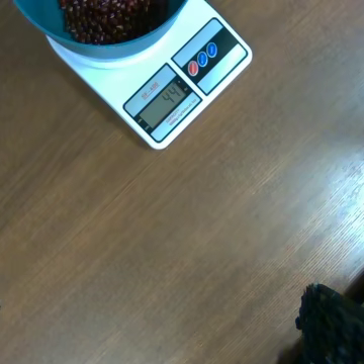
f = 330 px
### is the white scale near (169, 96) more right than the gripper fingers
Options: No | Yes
Yes

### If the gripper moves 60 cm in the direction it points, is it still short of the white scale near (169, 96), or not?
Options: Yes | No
No

